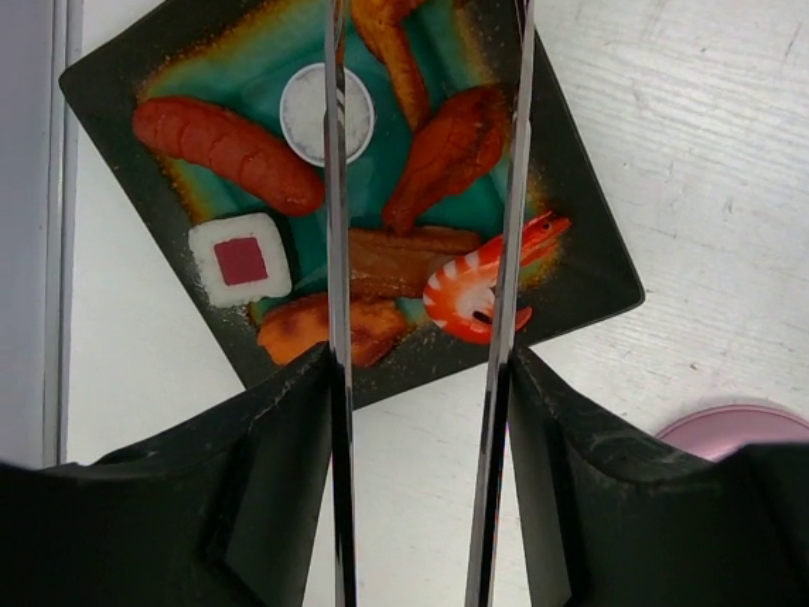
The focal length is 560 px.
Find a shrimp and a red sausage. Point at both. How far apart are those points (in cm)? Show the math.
Shrimp: at (457, 296), depth ≈ 24.9 cm
Red sausage: at (187, 128), depth ≈ 24.0 cm
Gap in the image plane ≈ 13.9 cm
Depth gap = 24.9 − 24.0 = 0.9 cm
Distance = √(gap in the image plane² + depth gap²) = √(13.9² + 0.9²) = 13.9 cm
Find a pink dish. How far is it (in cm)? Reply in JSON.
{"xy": [714, 432], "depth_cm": 27.4}
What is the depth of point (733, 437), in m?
0.275
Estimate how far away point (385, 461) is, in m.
0.330
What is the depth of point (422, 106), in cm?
23.9
